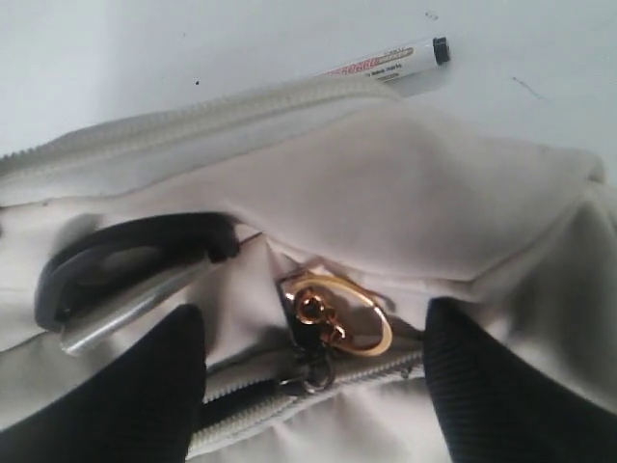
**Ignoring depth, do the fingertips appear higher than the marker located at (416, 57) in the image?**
No.

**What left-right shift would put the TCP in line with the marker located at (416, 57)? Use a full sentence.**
I need to move sideways to line up with the marker located at (416, 57), and the move is 5.5 centimetres right.

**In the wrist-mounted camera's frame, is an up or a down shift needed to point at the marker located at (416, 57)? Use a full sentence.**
In the camera picture, the vertical way to aim at the marker located at (416, 57) is up.

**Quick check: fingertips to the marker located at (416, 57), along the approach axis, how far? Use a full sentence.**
The fingertips would draw even with the marker located at (416, 57) after a forward move of 15.9 centimetres.

